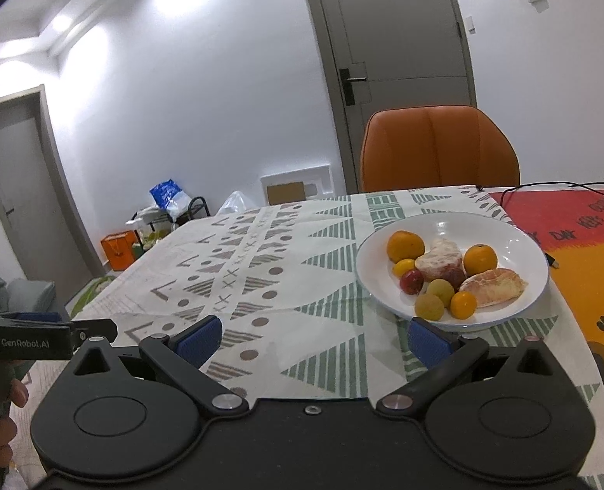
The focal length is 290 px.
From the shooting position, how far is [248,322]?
0.30 m

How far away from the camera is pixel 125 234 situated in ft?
7.07

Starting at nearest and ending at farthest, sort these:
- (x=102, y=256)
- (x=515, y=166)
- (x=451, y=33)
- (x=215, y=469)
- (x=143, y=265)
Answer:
(x=215, y=469) < (x=143, y=265) < (x=515, y=166) < (x=451, y=33) < (x=102, y=256)

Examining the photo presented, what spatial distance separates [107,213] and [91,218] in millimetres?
244

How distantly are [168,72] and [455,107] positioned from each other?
1.81m

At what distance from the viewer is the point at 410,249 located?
0.30 metres

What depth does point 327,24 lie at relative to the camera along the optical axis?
1.32 meters

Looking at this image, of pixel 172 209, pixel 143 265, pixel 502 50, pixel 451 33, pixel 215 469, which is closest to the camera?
pixel 215 469

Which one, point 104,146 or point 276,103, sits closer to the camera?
point 276,103

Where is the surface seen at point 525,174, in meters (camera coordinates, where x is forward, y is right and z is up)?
(0.993, 1.005, 0.325)

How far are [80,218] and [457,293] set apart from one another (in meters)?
2.98

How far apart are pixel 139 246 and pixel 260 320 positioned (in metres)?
2.19

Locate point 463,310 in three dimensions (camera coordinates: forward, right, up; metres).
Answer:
(0.218, 0.139, -0.056)

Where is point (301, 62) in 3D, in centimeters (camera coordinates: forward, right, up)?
(146.6, -1.5, 107.6)

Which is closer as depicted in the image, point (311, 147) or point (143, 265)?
point (143, 265)

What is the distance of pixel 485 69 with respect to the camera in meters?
1.10

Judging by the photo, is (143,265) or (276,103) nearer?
(143,265)

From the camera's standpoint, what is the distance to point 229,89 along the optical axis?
1608mm

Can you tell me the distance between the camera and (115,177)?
6.757 feet

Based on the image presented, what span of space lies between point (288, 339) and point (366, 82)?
161.7 cm

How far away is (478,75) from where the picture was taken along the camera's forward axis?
1.21 m

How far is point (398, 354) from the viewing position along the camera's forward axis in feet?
0.73

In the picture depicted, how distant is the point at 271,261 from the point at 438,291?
0.754ft
